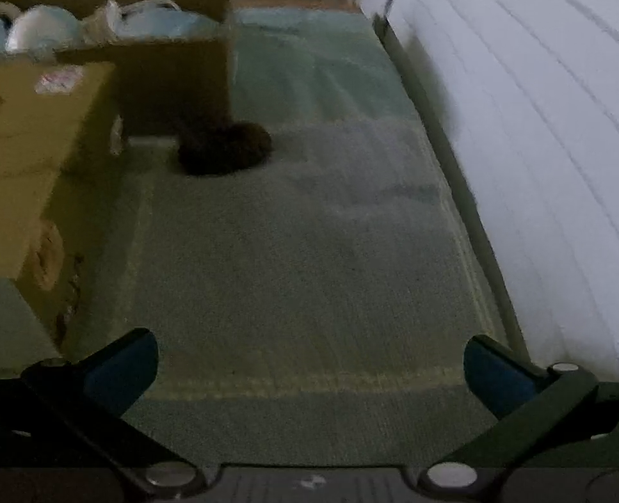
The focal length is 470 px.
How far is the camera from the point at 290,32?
1.144ft

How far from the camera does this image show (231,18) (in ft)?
0.749

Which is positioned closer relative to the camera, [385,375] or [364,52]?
[385,375]

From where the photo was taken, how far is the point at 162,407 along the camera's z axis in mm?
153

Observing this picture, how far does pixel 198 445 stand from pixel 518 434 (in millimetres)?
110

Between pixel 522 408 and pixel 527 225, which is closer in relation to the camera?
pixel 522 408

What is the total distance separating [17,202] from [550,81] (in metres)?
0.204

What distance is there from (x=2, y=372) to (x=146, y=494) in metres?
0.139

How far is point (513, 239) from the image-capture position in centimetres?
20.6

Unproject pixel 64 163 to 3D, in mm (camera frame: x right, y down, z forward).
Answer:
(-86, -30, 150)

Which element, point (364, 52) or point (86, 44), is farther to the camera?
point (364, 52)

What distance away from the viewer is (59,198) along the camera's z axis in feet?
0.486

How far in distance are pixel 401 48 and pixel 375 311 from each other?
294mm

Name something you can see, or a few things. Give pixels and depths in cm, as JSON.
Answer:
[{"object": "grey towel", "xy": [303, 248], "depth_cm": 19.8}, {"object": "dark scrunchie", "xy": [225, 149], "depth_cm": 22.4}, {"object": "cardboard box", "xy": [162, 69], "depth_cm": 21.7}]

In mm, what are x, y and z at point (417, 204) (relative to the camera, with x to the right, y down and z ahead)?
(51, -22, 221)

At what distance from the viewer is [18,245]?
12.3 cm

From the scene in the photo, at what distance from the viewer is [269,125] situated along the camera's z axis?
256mm

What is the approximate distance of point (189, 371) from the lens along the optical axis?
163 millimetres
